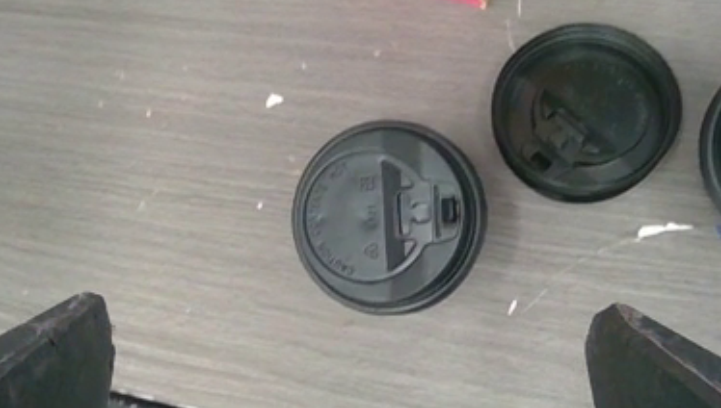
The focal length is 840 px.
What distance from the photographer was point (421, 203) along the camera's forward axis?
0.37 metres

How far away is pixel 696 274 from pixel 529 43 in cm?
14.9

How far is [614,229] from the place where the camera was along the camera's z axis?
44.6 cm

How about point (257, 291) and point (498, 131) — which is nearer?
point (498, 131)

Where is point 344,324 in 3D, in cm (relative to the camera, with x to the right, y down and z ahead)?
(-0.9, 7.0, 48.1)

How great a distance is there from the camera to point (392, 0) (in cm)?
48.8

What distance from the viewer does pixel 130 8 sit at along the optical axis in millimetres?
532

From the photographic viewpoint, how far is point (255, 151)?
0.50 m

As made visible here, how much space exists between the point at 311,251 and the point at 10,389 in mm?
278

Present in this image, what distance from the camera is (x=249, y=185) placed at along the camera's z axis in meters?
0.50

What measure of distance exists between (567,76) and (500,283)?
118 mm

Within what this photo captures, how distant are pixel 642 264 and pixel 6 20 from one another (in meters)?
0.43

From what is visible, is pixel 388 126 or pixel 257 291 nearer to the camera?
pixel 388 126

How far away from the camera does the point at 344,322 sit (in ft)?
1.58

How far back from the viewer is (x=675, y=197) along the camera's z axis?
1.443 feet

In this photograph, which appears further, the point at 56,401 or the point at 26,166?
the point at 26,166

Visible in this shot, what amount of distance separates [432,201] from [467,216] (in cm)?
1.7

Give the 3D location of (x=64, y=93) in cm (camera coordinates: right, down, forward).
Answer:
(-19.1, -7.1, 53.9)

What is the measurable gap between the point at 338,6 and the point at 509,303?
200 millimetres

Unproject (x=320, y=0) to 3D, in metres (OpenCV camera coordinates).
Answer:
(-0.023, -0.121, 0.499)

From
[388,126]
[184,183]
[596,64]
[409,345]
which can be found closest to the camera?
[388,126]

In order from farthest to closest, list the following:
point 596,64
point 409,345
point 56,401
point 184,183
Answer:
1. point 184,183
2. point 409,345
3. point 596,64
4. point 56,401

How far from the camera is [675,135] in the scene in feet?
1.35
